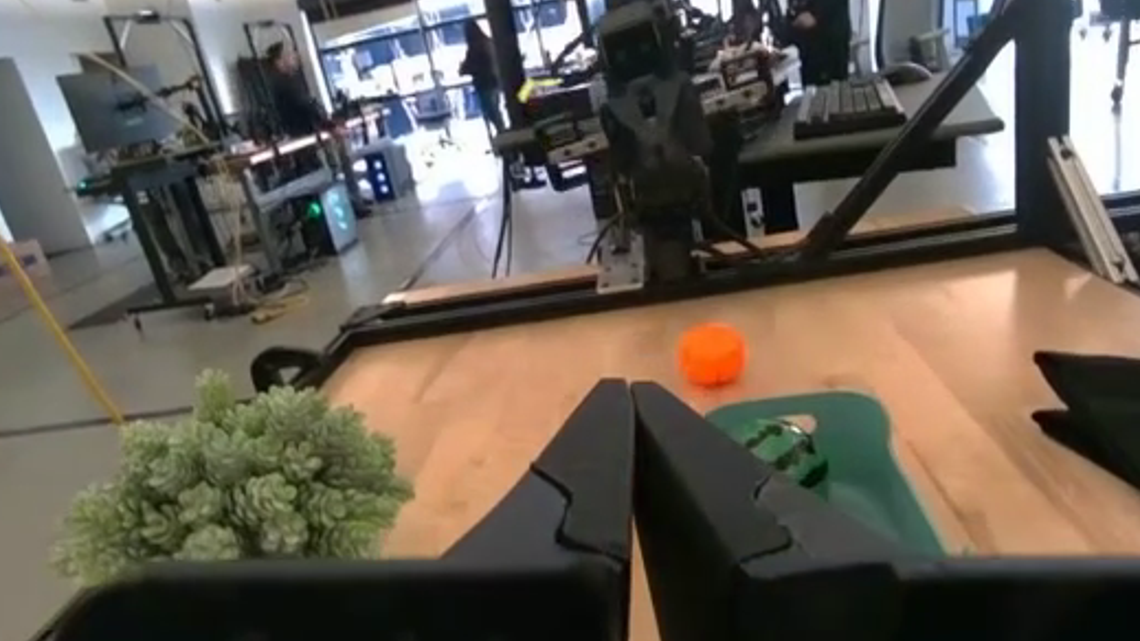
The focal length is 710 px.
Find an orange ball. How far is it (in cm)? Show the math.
Position in the image: (712, 343)
Opposite edges: (679, 355), (745, 355)
Size in the image = 745 - 679 = 66 px
Actual size ~ 4.9 cm
Distance = focal length * actual size / size in the image = 710 * 4.9 / 66 = 52.7 cm
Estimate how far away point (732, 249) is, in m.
0.77
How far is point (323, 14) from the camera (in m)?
4.80
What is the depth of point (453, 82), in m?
4.93
